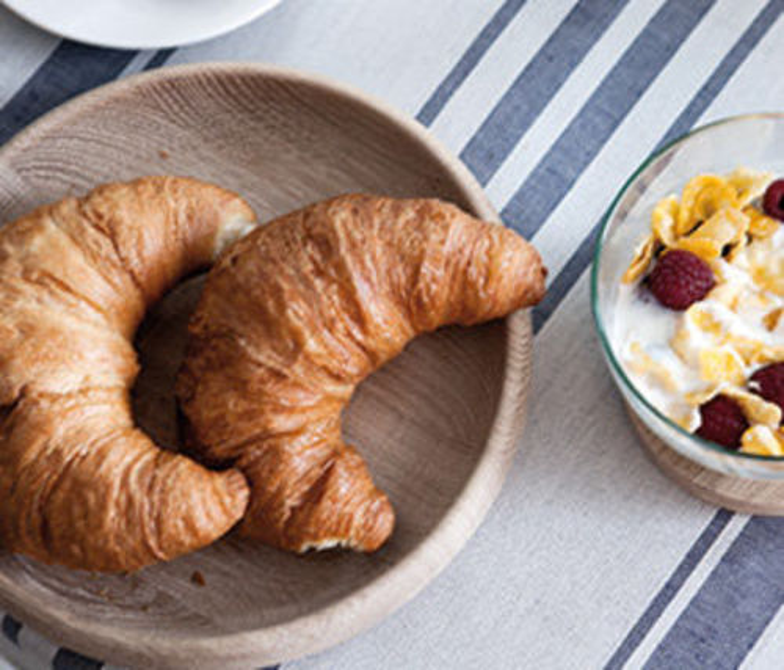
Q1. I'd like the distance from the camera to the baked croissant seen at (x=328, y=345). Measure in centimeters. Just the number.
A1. 58.1

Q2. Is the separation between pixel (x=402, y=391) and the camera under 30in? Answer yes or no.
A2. yes

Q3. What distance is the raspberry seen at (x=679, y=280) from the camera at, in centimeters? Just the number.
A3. 58.0

